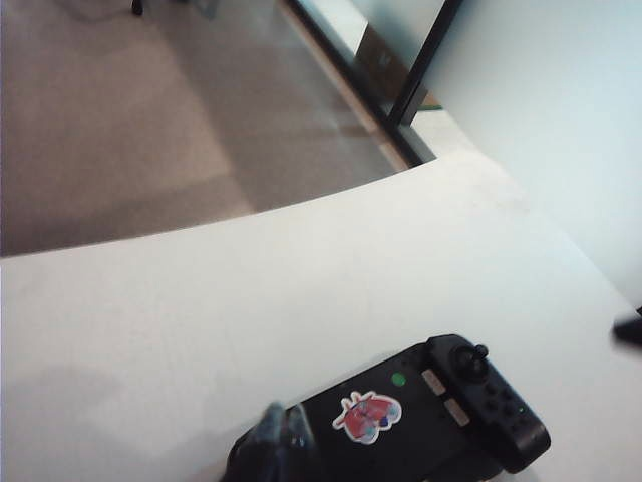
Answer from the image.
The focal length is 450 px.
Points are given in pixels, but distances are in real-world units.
**Question:** The spot at pixel (x=315, y=390) to the spot at pixel (x=228, y=201), how far? Reply in plain English.
**Answer:** The spot at pixel (x=228, y=201) lies at a distance from the spot at pixel (x=315, y=390) of about 1.131 m.

**Question:** From where this photo was taken, how far away is the spot at pixel (x=471, y=164)? Reply in plain English.
**Answer:** As far as I can tell, the spot at pixel (x=471, y=164) is 0.596 m from the camera.

**Question:** Estimate how far the spot at pixel (x=468, y=141) lies from the spot at pixel (x=454, y=420) in the physical scene. Reply in plain English.
**Answer:** The estimated distance from the spot at pixel (x=468, y=141) to the spot at pixel (x=454, y=420) is 1.369 m.

**Question:** How far is it from the spot at pixel (x=143, y=242) over to the spot at pixel (x=471, y=164)? Reply in plain English.
**Answer:** The vector from the spot at pixel (x=143, y=242) to the spot at pixel (x=471, y=164) has a length of 0.417 m.

**Question:** For this image, is the spot at pixel (x=508, y=215) less than 0.78 m away from the camera? Answer yes or no.
**Answer:** Yes.

**Question:** Does the spot at pixel (x=315, y=390) lie beyond 0.4 m of the camera? Answer yes or no.
**Answer:** No.

**Question:** Which object, the spot at pixel (x=228, y=201) or the spot at pixel (x=454, y=420), has more distance to the camera? Reply in plain English.
**Answer:** Of the spot at pixel (x=228, y=201) and the spot at pixel (x=454, y=420), the one sitting further away is the spot at pixel (x=228, y=201).

